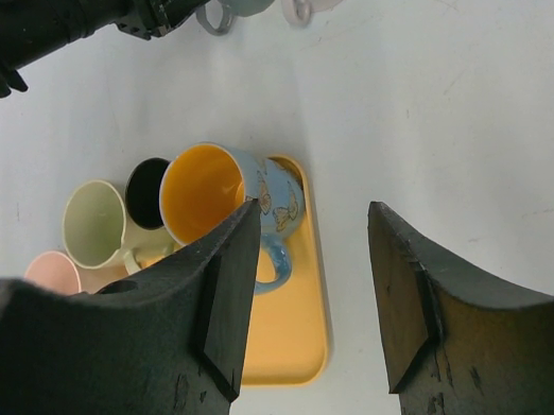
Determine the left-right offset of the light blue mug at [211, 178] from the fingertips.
Around 9.5 cm to the left.
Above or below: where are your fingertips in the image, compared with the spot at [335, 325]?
The fingertips appear above the spot at [335, 325] in the image.
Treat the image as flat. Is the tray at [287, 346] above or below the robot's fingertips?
In the image, the tray at [287, 346] is below the robot's fingertips.
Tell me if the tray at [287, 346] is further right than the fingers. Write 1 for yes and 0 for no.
0
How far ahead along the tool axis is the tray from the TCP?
3.4 cm ahead.
